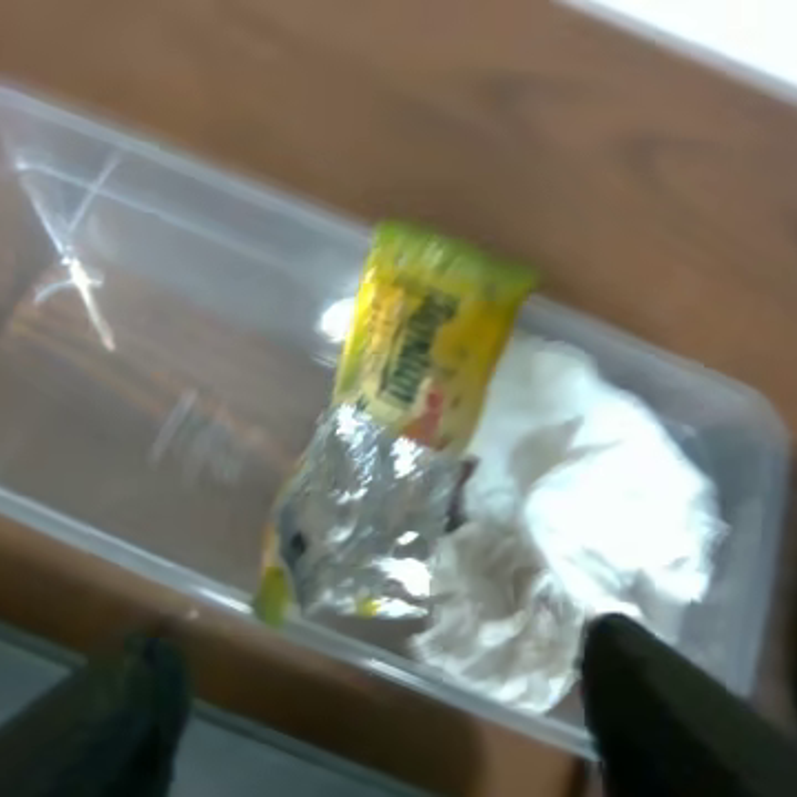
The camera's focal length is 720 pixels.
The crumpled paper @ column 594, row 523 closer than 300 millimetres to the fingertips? Yes.
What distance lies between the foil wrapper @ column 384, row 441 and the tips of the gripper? Straight-line range from the fingertips to the foil wrapper @ column 384, row 441: 149 millimetres.
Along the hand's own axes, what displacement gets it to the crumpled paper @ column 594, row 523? In the gripper's frame, the offset from the fingertips to the crumpled paper @ column 594, row 523 is 81 millimetres to the right, 86 millimetres down and 148 millimetres forward.
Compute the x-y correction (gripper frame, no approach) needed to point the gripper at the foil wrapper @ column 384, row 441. The in-plane displacement from the gripper axis to the foil wrapper @ column 384, row 441 amounts to 3 millimetres to the right and 47 millimetres down.
